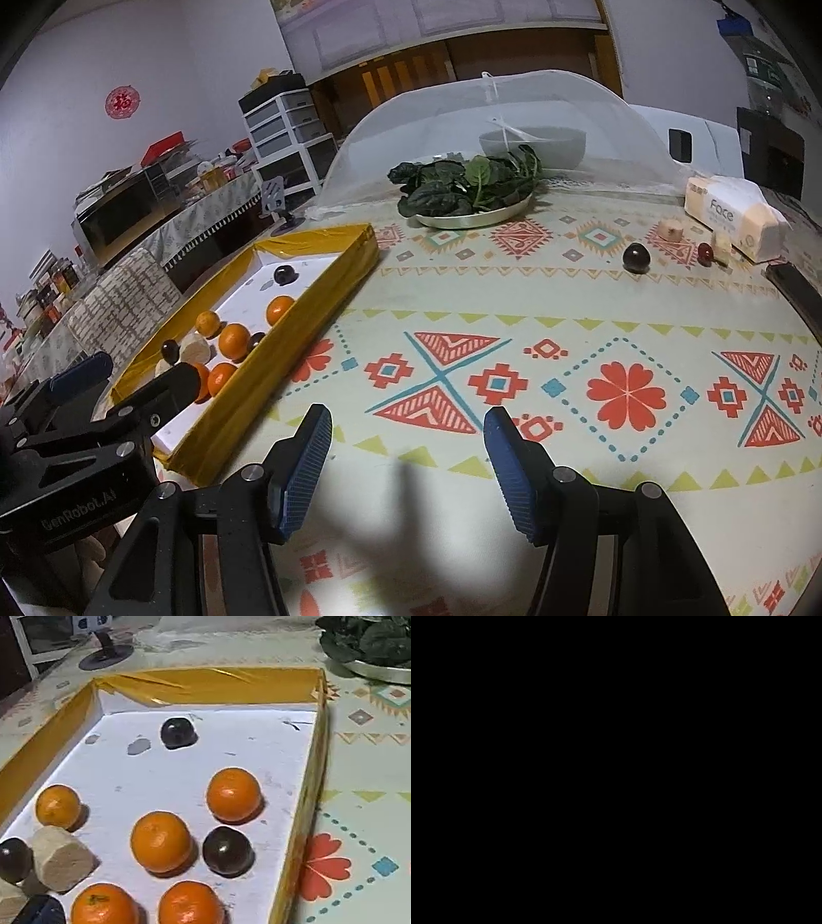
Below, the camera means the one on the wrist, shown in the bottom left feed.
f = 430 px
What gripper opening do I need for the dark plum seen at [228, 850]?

About 31 mm.

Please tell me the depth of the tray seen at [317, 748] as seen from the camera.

I'd estimate 278 mm.

